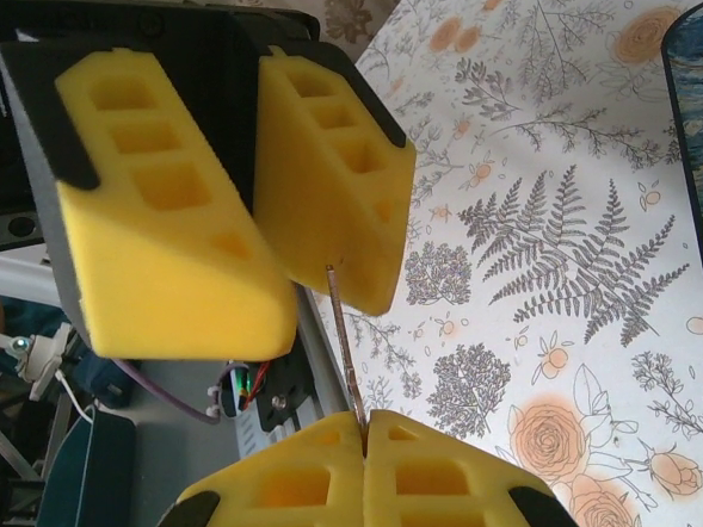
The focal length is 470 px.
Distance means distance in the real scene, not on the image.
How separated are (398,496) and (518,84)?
0.362 m

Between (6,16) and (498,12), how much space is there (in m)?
0.412

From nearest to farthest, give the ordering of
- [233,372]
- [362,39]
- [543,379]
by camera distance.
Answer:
[543,379]
[233,372]
[362,39]

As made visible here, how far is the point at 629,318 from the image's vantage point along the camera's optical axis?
23.2 centimetres

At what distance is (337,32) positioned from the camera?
2.095ft

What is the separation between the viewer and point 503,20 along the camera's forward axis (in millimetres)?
398

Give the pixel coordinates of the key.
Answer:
[341, 333]

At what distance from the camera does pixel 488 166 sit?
34.8cm

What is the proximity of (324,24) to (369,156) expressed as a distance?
0.607 metres

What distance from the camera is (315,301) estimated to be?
0.457 metres

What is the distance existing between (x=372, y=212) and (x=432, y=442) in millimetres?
43

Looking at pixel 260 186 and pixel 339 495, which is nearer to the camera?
pixel 339 495

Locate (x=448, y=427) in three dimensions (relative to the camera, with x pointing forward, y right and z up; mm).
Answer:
(290, 60, -102)

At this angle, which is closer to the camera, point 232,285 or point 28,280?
point 232,285

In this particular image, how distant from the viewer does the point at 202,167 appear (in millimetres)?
79

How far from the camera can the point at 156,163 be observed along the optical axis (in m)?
0.076

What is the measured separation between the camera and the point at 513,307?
11.27 inches

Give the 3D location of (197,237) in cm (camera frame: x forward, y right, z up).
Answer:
(7.0, -2.3, 0.4)
